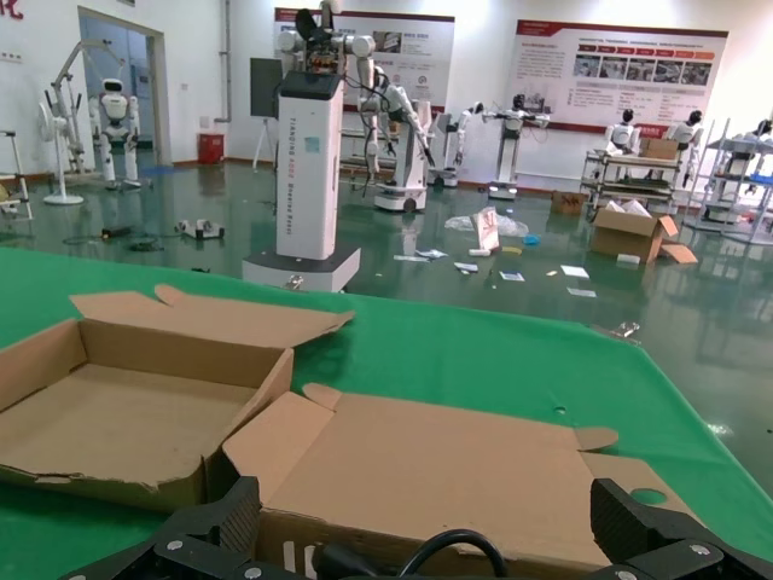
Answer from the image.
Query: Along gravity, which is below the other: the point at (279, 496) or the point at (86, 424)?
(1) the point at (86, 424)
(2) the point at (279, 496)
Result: 1
